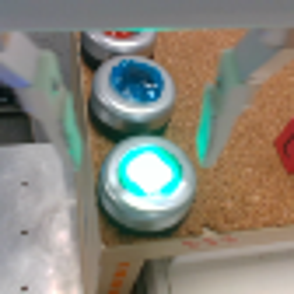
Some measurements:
Prompt: teleop here, will the round green light near <145, 176> fit between the pads at 0.03 metres open? Answer yes or no.
Response: no

Prompt: Tell me which of the round green light near <145, 176> and the blue light near <131, 89> is more distant from the lens.
Response: The more distant is the blue light.

